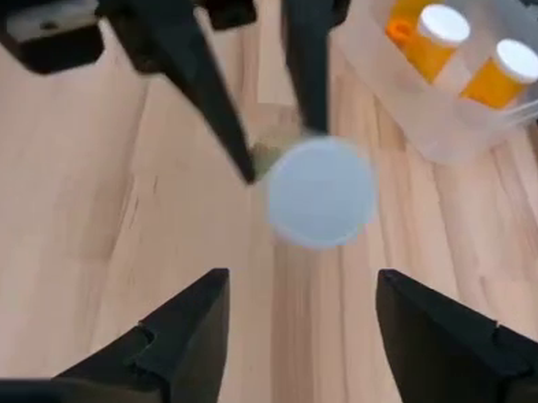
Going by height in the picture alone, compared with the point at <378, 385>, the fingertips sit higher.
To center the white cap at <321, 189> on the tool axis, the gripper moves 0.002 metres to the right and 0.022 metres up.
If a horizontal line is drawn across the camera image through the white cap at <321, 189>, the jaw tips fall below it.
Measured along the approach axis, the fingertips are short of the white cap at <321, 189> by 0.006 metres.
